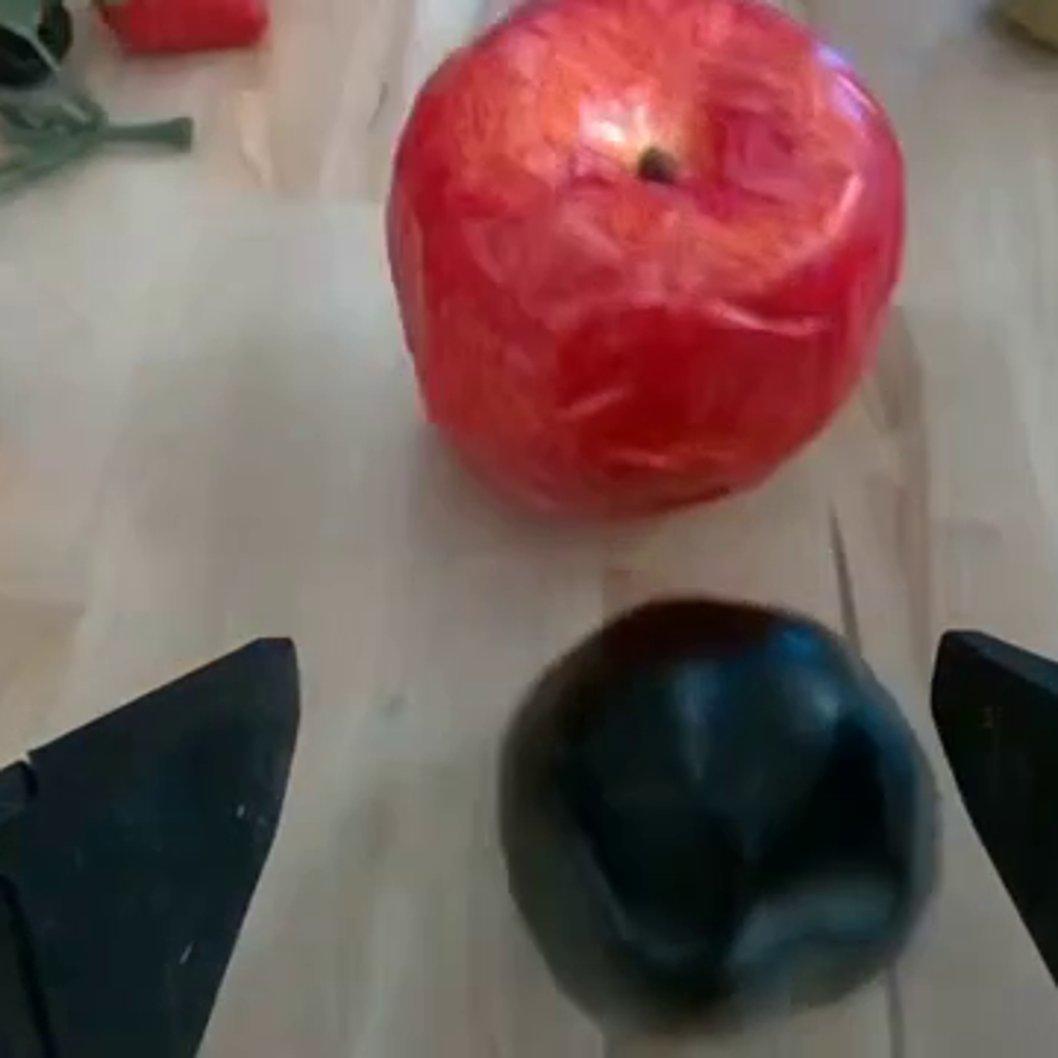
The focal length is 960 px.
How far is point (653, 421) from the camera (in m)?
0.124
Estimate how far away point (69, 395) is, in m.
0.174
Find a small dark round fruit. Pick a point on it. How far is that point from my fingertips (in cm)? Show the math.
Where the fingertips would meet: at (642, 689), depth ≈ 10.9 cm
Small dark round fruit: at (715, 792), depth ≈ 10.8 cm
Forward = object depth - fingertip depth = 10.8 - 10.9 = -0.1 cm
Right of the fingertips ≈ 0.8 cm
Down from the fingertips ≈ 1.2 cm
Distance = √(forward² + right² + down²) = √((-0.1)² + 0.8² + 1.2²) = 1.4 cm
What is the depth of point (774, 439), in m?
0.132
